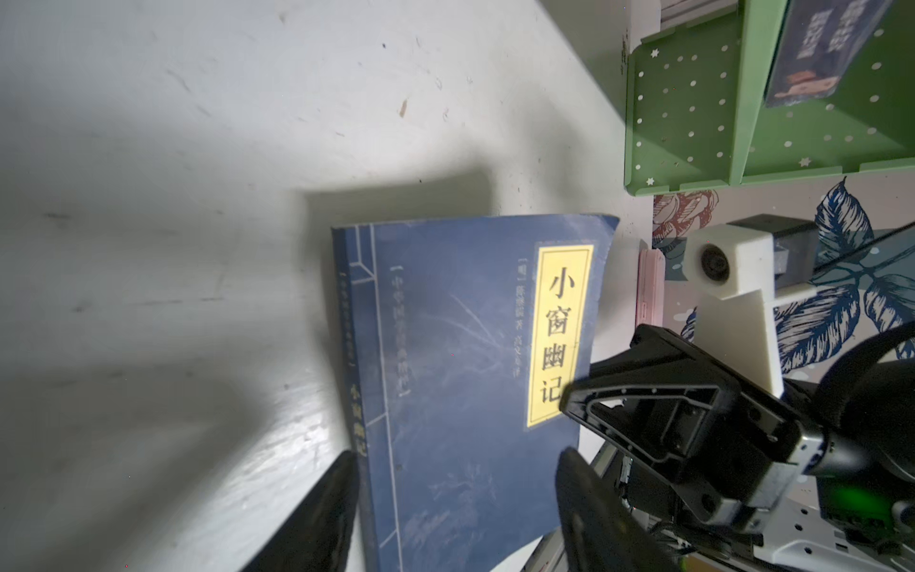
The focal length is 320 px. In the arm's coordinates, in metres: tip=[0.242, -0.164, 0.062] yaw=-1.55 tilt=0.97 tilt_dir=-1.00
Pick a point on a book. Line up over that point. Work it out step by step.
Book: at (468, 301)
Going straight down, the gripper lands at: (373, 428)
Offset right in the image ~ 0.034 m
Offset up in the image ~ 0.041 m
Image right, in the arm's axes = (cos(yaw), sin(yaw)) = (cos(-1.55), sin(-1.55)) = (0.021, -1.000)
Image up, in the arm's axes = (-sin(yaw), cos(yaw)) = (1.000, 0.021)
Move = offset right * image right + offset up * image up = 0.034 * (0.021, -1.000) + 0.041 * (1.000, 0.021) = (0.042, -0.033) m
New position = tip + move = (0.242, -0.164) + (0.042, -0.033) = (0.284, -0.197) m
Distance to move = sqrt(0.042**2 + (-0.033)**2) = 0.053 m
Lined up to begin with (within 0.02 m)? 0.053 >= 0.02, so no
